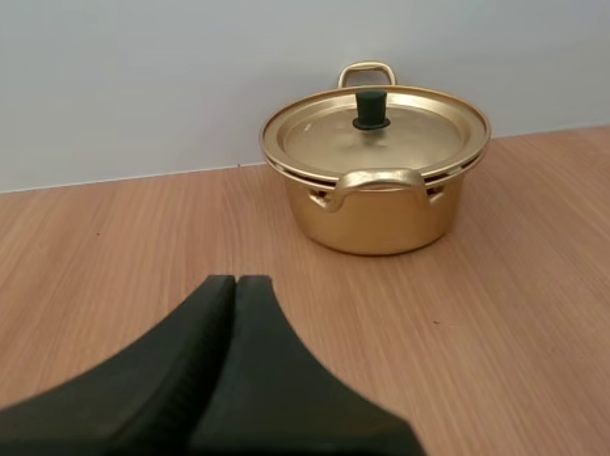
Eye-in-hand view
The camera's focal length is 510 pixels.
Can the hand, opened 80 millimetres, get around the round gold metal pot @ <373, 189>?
no
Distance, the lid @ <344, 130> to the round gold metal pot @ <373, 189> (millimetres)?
83 millimetres
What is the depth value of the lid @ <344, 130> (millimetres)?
383 millimetres
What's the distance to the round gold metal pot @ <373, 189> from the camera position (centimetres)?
31.2 centimetres
